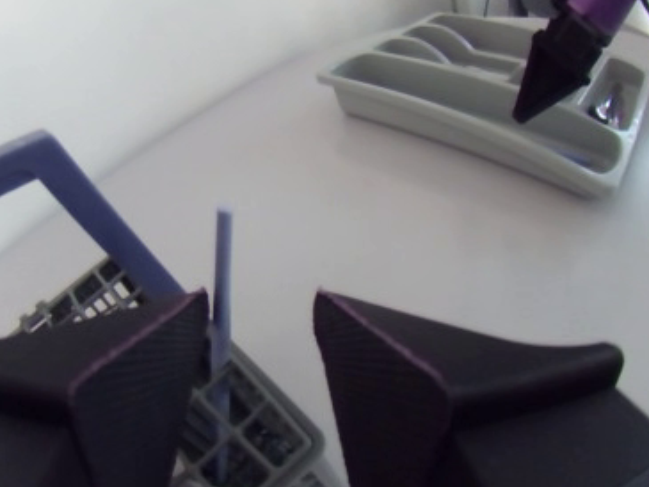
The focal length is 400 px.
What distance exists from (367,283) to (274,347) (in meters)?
0.08

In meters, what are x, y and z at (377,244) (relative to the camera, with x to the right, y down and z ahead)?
(0.042, 0.001, 0.318)

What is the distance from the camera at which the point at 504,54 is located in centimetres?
50.9

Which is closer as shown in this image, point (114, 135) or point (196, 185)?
point (196, 185)

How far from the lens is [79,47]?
43.5 centimetres

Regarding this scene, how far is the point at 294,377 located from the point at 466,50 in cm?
48.4

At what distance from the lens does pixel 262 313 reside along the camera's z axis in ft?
0.96

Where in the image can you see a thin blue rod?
[224,271]

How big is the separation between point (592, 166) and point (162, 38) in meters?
0.60

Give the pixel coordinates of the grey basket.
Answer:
[276, 434]

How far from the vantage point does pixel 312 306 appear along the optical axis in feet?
0.95

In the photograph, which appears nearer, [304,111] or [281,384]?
[281,384]

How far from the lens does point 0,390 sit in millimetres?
34

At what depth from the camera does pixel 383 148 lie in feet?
1.35

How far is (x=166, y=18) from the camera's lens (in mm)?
513

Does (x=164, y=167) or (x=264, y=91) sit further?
(x=264, y=91)

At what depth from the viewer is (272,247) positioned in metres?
0.34

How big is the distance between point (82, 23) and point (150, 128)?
20.0 centimetres

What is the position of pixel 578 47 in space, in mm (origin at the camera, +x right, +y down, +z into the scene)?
(170, -117, 200)
